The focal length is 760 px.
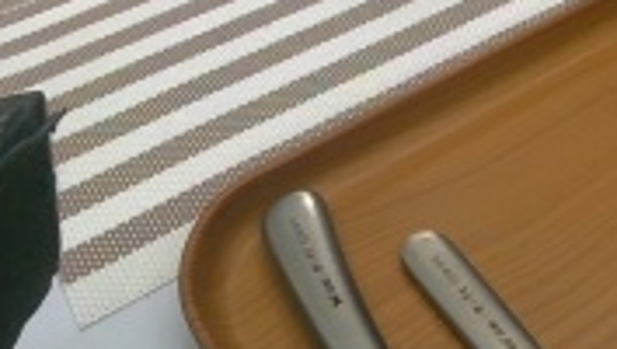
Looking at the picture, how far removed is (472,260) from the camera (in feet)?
0.601

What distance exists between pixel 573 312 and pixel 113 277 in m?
0.111

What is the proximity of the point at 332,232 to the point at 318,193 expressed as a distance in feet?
0.050

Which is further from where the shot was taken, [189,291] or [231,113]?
[231,113]

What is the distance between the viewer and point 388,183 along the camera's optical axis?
0.203 m

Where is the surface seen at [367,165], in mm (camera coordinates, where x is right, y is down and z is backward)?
(16, -3, -207)

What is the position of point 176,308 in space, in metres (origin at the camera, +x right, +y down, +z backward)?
(-0.032, 0.032, -0.188)

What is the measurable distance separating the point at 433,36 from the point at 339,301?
0.367ft

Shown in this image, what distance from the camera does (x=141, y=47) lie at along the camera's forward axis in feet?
0.870

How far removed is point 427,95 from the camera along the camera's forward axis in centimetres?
21.3

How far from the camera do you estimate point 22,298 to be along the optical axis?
0.087 m

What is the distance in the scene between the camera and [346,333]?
16.7cm

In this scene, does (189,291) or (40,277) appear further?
(189,291)

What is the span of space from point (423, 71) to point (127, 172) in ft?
0.315

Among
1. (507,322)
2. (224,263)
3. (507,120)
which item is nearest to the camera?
(507,322)

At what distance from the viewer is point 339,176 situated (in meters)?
0.205

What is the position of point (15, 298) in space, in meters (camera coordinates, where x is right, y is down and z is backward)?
(-0.032, 0.013, -0.085)

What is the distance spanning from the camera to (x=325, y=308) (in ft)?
0.567

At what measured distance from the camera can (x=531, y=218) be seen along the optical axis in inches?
7.47

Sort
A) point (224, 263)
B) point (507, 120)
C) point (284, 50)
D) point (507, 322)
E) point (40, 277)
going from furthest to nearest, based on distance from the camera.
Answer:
1. point (284, 50)
2. point (507, 120)
3. point (224, 263)
4. point (507, 322)
5. point (40, 277)

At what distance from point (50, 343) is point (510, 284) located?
10.8 centimetres

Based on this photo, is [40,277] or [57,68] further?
[57,68]

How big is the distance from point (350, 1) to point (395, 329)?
0.447ft
